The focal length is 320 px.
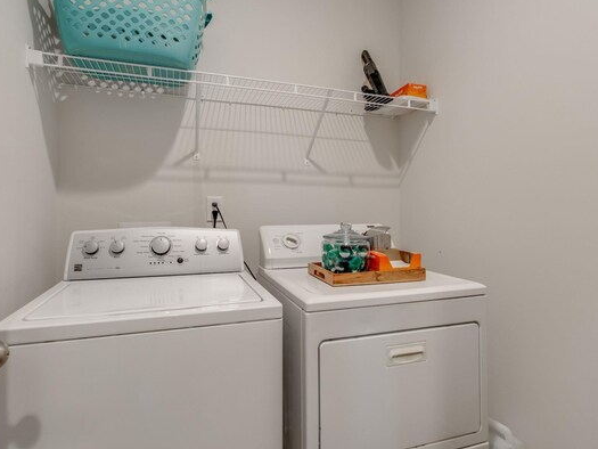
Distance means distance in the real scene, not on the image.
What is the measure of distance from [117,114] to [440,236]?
169cm

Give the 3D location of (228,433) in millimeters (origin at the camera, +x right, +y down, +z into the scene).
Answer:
(-176, 512, 780)

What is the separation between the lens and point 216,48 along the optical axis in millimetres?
1544

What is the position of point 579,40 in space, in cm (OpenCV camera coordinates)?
(91, -60, 109)

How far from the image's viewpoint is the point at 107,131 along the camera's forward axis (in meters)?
1.40

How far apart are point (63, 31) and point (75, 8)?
9 centimetres

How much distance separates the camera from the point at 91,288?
3.19 ft

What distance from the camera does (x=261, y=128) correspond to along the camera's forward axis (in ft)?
5.46

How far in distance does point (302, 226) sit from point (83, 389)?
1.01 m

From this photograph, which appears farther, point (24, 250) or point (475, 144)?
point (475, 144)

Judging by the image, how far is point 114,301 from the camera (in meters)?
0.83

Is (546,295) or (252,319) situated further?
(546,295)

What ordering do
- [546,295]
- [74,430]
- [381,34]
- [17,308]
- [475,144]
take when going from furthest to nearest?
[381,34]
[475,144]
[546,295]
[17,308]
[74,430]

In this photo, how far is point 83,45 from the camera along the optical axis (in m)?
1.05

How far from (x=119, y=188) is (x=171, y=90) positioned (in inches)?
20.6

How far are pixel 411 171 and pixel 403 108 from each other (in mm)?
358

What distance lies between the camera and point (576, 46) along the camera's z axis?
3.60 ft

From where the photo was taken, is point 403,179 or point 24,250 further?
point 403,179

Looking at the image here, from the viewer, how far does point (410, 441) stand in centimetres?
99

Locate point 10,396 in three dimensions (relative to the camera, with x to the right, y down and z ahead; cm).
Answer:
(-59, 35, 62)

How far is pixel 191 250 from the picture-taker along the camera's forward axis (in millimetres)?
1197

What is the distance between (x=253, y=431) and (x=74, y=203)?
1.21 meters

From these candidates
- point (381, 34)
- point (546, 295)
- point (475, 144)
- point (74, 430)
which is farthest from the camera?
point (381, 34)
